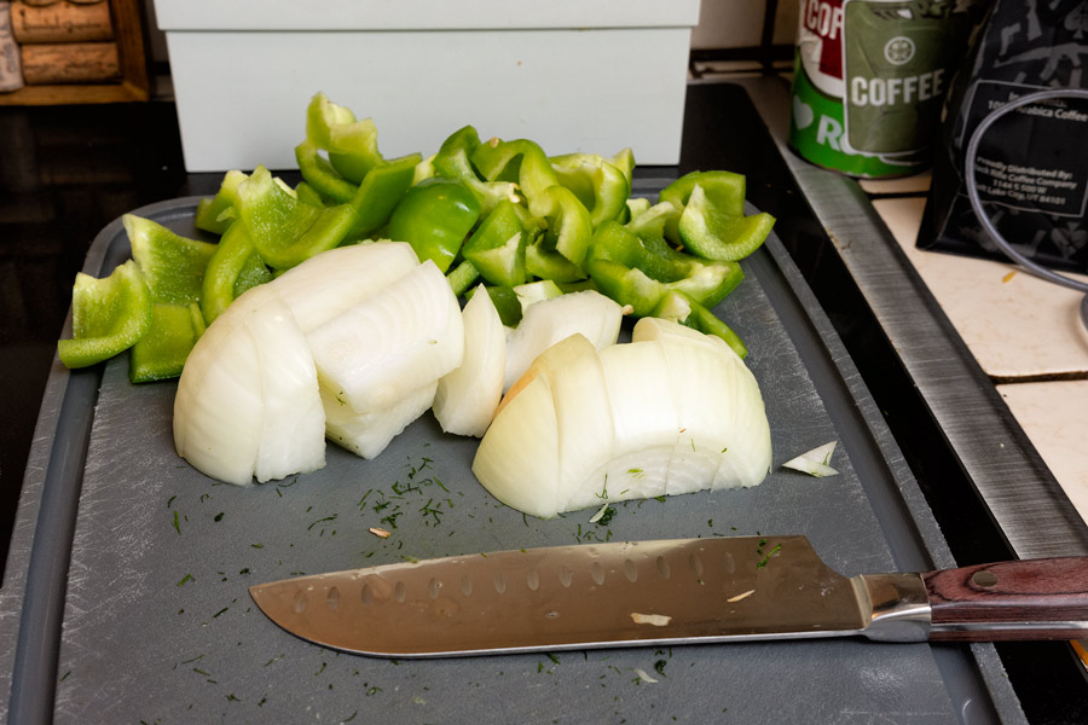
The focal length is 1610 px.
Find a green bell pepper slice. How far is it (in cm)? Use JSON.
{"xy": [654, 272], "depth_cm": 59.5}
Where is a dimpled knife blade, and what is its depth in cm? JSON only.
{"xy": [574, 599], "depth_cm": 47.3}
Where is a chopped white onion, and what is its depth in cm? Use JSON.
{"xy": [391, 341], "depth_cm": 51.3}
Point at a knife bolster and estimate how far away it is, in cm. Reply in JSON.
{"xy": [893, 607], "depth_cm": 46.4}
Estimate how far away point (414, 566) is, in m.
0.484
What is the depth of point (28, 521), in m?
0.500
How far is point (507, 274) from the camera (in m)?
0.574
